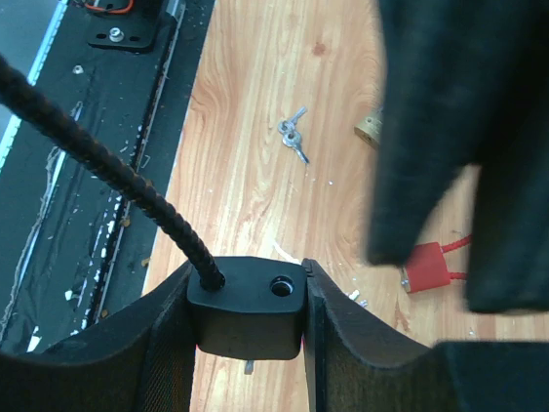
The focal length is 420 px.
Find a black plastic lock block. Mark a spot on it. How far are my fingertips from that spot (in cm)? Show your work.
Where the fingertips would meet: at (253, 270), depth ≈ 14.9 cm
Black plastic lock block: at (247, 315), depth ≈ 11.4 cm
Ahead = object depth - fingertip depth = 11.4 - 14.9 = -3.5 cm
Right of the fingertips ≈ 0.0 cm
Down from the fingertips ≈ 0.8 cm
Distance = √(ahead² + right² + down²) = √((-3.5)² + 0.0² + 0.8²) = 3.6 cm
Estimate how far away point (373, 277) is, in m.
0.330
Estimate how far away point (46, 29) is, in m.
0.436
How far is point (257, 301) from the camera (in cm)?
11.5
